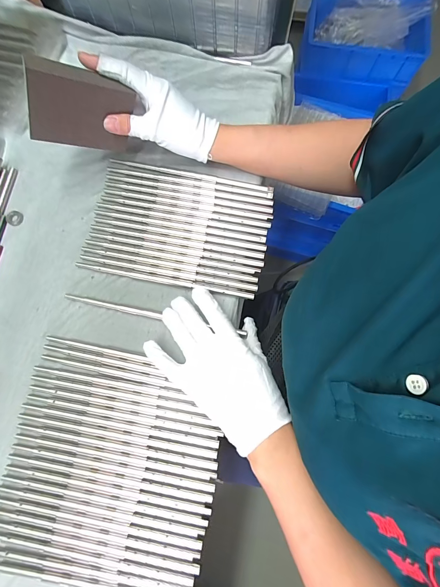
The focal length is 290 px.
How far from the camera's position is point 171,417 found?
12.02 inches

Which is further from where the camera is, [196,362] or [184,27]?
[184,27]

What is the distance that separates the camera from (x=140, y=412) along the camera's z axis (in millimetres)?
308

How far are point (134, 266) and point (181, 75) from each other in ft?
0.890

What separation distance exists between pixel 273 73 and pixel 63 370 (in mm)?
458

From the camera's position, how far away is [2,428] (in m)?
0.311

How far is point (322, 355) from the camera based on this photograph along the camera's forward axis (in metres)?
0.211

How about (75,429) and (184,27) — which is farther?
(184,27)

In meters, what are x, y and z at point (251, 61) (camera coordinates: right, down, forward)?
(0.042, -0.314, 0.396)

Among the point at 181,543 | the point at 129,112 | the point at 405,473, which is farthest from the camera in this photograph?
the point at 129,112

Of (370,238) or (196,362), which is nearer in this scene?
(370,238)

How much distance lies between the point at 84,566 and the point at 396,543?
0.910 ft

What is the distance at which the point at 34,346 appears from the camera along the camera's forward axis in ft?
1.087

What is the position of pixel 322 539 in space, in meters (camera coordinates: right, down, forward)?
(0.080, 0.193, 0.229)

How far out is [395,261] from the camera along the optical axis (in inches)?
7.27

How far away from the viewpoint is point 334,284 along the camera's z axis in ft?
0.700

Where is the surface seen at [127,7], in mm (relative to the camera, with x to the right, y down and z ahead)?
(-119, -367, 375)

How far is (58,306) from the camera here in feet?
1.118

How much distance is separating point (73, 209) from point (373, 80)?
3.865 feet

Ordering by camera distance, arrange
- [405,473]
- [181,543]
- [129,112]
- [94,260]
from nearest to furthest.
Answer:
[405,473]
[181,543]
[129,112]
[94,260]

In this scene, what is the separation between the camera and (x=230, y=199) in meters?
0.359

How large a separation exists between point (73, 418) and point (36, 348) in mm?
90

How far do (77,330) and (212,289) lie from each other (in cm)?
16.1
